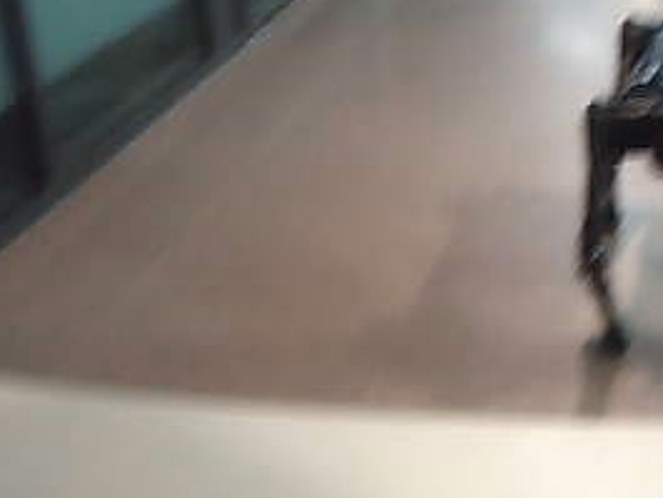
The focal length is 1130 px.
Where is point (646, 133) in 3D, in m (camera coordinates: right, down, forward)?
(0.484, -0.178, 1.706)

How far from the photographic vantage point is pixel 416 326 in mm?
2032

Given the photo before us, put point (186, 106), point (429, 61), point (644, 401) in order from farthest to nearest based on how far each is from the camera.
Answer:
point (429, 61) > point (186, 106) > point (644, 401)

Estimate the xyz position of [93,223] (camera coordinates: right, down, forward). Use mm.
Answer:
(-490, -54, 2514)

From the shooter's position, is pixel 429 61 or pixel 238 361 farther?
pixel 429 61

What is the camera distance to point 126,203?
8.523ft

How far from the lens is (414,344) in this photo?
6.498ft

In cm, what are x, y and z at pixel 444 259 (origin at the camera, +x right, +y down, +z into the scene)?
(22.2, 2.0, 226.4)

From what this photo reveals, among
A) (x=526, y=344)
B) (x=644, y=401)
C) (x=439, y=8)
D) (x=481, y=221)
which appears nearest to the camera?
(x=644, y=401)

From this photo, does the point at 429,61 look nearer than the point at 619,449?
No

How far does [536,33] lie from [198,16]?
105.0 centimetres

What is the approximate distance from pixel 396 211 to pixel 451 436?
1.901 metres

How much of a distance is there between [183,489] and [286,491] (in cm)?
4.8

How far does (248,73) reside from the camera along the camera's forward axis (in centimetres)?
334.2

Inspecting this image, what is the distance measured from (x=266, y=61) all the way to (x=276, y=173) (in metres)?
0.855

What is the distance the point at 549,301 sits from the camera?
207.9cm

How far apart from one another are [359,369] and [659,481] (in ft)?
4.600

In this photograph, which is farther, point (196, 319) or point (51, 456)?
point (196, 319)

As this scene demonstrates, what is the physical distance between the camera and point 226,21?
348.0 centimetres

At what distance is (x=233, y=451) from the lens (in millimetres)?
585

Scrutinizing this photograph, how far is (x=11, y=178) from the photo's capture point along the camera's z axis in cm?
248.2

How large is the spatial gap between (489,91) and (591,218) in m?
1.469

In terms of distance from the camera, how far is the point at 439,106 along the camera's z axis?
3033 millimetres
